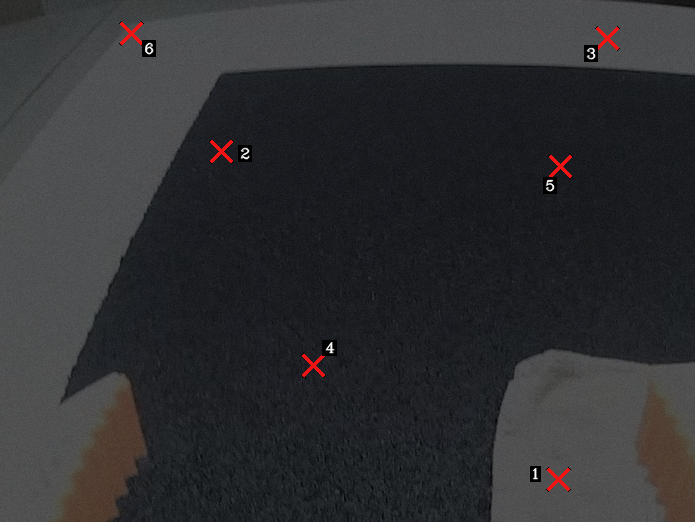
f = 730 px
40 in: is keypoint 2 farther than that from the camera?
Nope.
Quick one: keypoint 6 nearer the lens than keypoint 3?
Nope.
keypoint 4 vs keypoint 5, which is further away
keypoint 5
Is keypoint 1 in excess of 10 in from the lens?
Yep.
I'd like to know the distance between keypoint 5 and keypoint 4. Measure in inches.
10.9
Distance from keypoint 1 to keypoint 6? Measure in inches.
34.1
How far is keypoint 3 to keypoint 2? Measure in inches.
18.9
